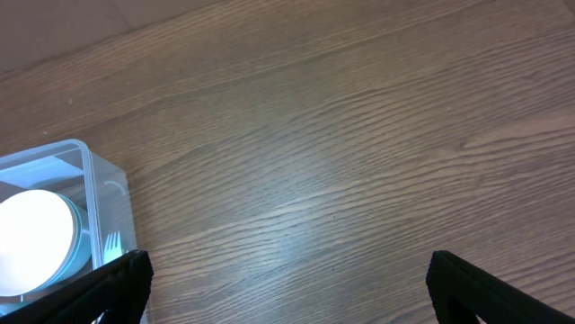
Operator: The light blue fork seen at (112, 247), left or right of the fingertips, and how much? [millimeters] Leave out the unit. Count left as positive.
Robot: 199
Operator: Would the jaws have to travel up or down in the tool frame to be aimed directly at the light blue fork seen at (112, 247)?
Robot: down
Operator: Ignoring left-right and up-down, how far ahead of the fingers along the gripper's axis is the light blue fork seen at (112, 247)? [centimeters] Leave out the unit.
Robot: 18.8
